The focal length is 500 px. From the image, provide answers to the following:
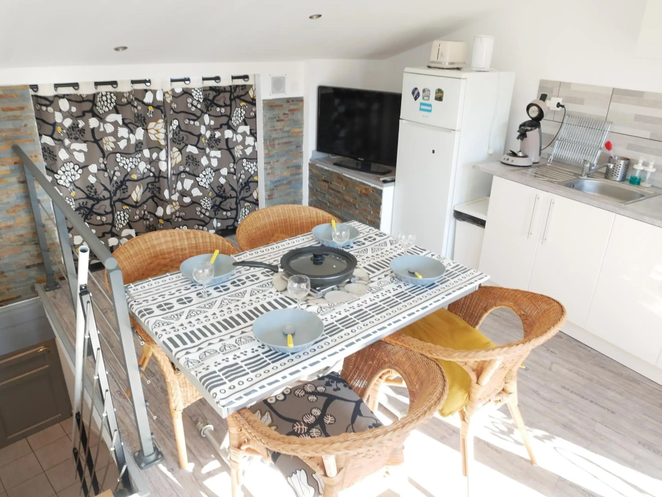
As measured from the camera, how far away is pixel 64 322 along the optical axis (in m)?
3.00

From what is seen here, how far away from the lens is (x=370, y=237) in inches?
95.4

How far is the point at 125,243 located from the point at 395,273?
3.91 feet

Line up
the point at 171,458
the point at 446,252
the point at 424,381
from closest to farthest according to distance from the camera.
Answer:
the point at 424,381 < the point at 171,458 < the point at 446,252

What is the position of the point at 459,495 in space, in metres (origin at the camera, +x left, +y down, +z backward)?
(-0.52, 1.00, -2.01)

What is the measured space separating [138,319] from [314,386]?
2.22 feet

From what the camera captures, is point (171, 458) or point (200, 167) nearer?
point (171, 458)

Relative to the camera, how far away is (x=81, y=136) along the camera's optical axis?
3.36 metres

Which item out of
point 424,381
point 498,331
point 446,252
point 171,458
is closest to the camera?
point 424,381

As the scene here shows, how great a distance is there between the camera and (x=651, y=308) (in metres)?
2.57

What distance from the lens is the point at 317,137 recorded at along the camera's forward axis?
4.43 m

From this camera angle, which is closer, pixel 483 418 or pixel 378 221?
pixel 483 418

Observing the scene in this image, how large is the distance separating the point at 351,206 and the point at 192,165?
4.39 ft

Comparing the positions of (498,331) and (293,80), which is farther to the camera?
(293,80)

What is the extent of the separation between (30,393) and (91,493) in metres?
1.12

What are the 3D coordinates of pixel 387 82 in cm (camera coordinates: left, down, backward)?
(-51, -149, -442)

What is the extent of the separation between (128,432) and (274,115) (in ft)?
9.16

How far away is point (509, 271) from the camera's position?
3.26 metres

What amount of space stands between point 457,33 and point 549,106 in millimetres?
995

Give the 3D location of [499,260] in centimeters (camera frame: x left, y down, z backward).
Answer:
(-113, 8, -331)

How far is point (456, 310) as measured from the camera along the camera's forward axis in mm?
2273

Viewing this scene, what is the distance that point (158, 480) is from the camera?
1999mm

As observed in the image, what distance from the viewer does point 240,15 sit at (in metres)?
2.80
